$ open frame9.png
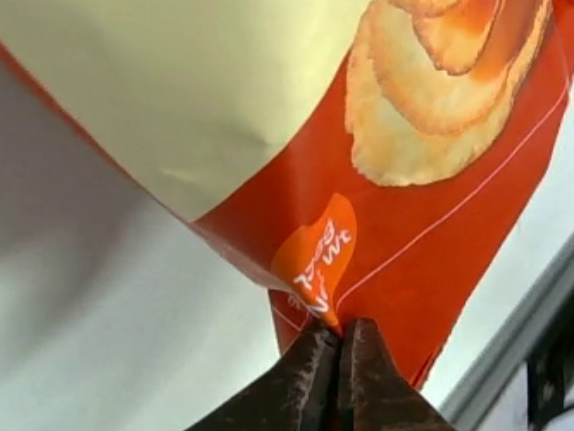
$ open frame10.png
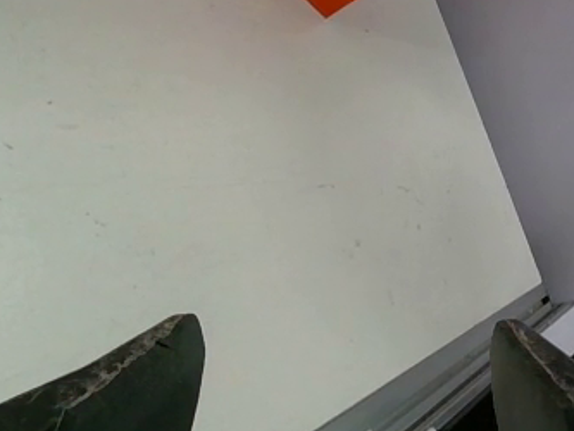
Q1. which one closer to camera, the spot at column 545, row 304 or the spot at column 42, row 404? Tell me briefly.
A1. The closer one is the spot at column 42, row 404.

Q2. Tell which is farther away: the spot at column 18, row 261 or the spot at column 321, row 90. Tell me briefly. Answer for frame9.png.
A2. That's the spot at column 18, row 261.

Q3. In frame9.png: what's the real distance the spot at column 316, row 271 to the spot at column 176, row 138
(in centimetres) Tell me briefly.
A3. Looks like 3.6 centimetres.

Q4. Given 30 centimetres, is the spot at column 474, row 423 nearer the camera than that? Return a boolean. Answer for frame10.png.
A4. False

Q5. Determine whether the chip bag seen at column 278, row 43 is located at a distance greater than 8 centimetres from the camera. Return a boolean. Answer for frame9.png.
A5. True

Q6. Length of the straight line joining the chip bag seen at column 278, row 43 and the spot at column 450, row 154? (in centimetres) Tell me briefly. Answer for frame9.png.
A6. roughly 5.3 centimetres

